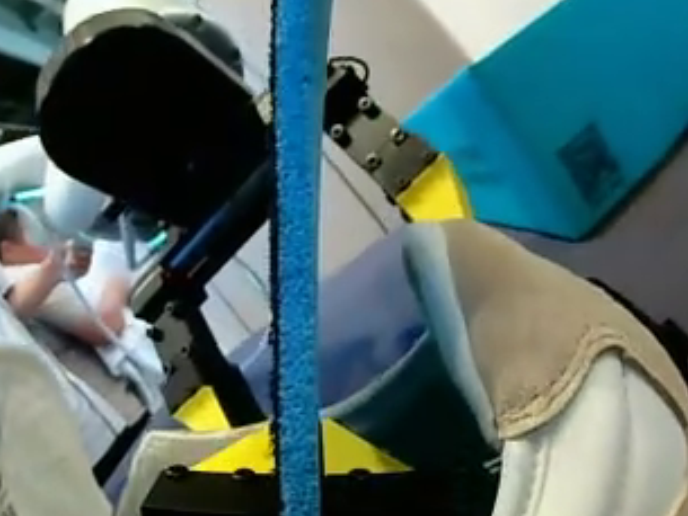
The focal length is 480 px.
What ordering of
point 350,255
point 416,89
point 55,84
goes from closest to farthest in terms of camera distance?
1. point 55,84
2. point 416,89
3. point 350,255

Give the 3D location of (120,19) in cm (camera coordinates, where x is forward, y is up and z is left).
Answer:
(13.4, 8.2, 7.5)

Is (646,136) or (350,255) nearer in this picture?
(646,136)

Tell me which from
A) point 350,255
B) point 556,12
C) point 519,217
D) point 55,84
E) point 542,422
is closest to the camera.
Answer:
point 542,422

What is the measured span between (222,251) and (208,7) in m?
1.953

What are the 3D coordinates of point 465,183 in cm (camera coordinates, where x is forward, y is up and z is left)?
(46.4, 7.4, -12.3)

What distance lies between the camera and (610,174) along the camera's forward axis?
0.963 ft

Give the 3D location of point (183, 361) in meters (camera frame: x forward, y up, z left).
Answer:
(0.163, -0.038, 0.058)

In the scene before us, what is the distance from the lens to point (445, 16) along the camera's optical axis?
149.3cm

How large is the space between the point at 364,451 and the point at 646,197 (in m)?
0.283

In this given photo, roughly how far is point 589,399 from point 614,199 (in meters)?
0.283

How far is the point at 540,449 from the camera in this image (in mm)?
66

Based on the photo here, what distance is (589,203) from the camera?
0.970ft

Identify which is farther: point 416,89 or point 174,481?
point 416,89

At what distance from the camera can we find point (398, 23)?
155.1cm

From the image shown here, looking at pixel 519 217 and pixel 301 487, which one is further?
pixel 519 217

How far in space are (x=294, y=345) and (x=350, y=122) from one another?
0.105 meters

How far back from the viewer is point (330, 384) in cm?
41.1

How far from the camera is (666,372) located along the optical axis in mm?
71

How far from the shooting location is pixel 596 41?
0.280 metres

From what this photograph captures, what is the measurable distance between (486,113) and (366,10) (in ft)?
4.922

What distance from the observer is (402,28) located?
5.101ft

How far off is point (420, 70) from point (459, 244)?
1.680 m
